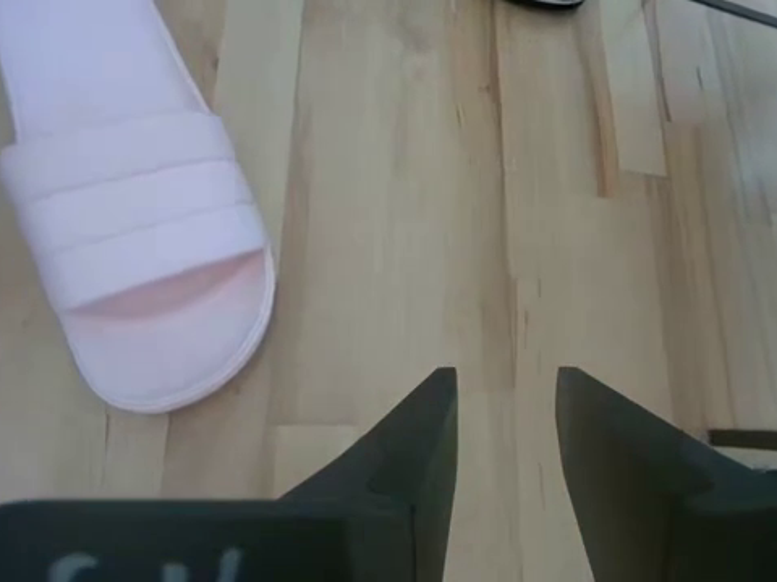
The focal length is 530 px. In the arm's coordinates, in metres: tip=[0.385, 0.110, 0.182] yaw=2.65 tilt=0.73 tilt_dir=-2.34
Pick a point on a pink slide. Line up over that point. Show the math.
Pink slide: at (125, 204)
Going straight down, the gripper lands at: (397, 441)
Offset right in the image ≈ -0.133 m
Offset up in the image ≈ 0.093 m
Image right, in the arm's axes = (cos(yaw), sin(yaw)) = (cos(2.65), sin(2.65)) = (-0.882, 0.472)
Image up, in the arm's axes = (-sin(yaw), cos(yaw)) = (-0.472, -0.882)
Move = offset right × image right + offset up × image up = -0.133 × (-0.882, 0.472) + 0.093 × (-0.472, -0.882) = (0.073, -0.145) m
New position = tip + move = (0.385, 0.110) + (0.073, -0.145) = (0.458, -0.035) m
Length of the move = √(0.073² + (-0.145)²) = 0.162 m
Already lined up (within 0.02 m)? 0.162 ≥ 0.02, so no
